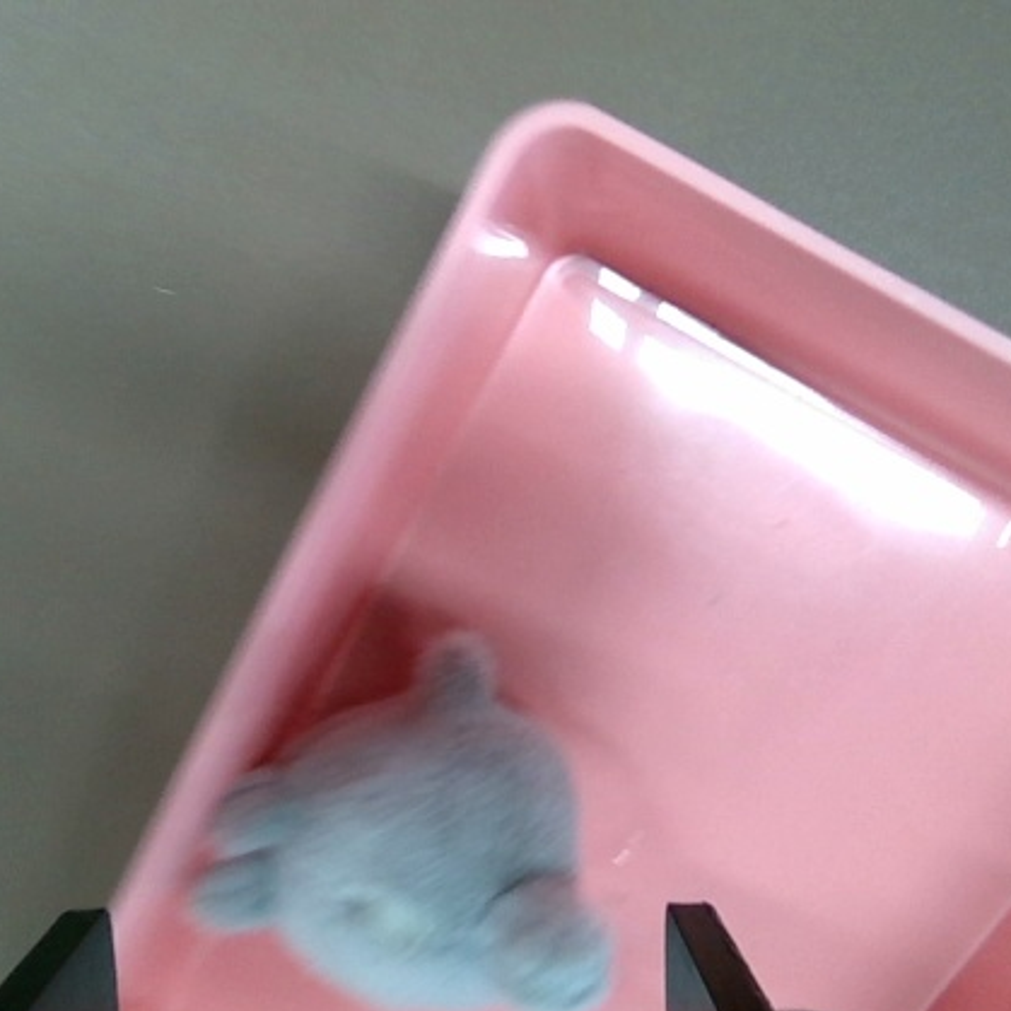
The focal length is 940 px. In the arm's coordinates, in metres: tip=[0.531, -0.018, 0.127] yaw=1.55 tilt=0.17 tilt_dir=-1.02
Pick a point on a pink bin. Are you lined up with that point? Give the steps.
Pink bin: at (845, 589)
Where the gripper would land: (451, 752)
Offset right in the image ≈ 0.107 m
Offset up in the image ≈ 0.033 m
Image right, in the arm's axes = (cos(yaw), sin(yaw)) = (cos(1.55), sin(1.55)) = (0.021, 1.000)
Image up, in the arm's axes = (-sin(yaw), cos(yaw)) = (-1.000, 0.021)
Move = offset right · image right + offset up · image up = 0.107 · (0.021, 1.000) + 0.033 · (-1.000, 0.021) = (-0.031, 0.108) m
Target = tip + move = (0.531, -0.018) + (-0.031, 0.108) = (0.500, 0.090) m
Length of the move = √((-0.031)² + 0.108²) = 0.112 m
Lined up (within 0.02 m)? 0.112 ≥ 0.02, so no
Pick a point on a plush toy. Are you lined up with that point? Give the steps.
Plush toy: at (406, 855)
Where the gripper would land: (451, 752)
Offset right in the image ≈ -0.010 m
Offset up in the image ≈ -0.020 m
Image right, in the arm's axes = (cos(yaw), sin(yaw)) = (cos(1.55), sin(1.55)) = (0.021, 1.000)
Image up, in the arm's axes = (-sin(yaw), cos(yaw)) = (-1.000, 0.021)
Move = offset right · image right + offset up · image up = -0.010 · (0.021, 1.000) + (-0.020) · (-1.000, 0.021) = (0.020, -0.010) m
Target = tip + move = (0.531, -0.018) + (0.020, -0.010) = (0.551, -0.028) m
Length of the move = √(0.020² + (-0.010)²) = 0.022 m
Lined up (within 0.02 m)? 0.022 ≥ 0.02, so no
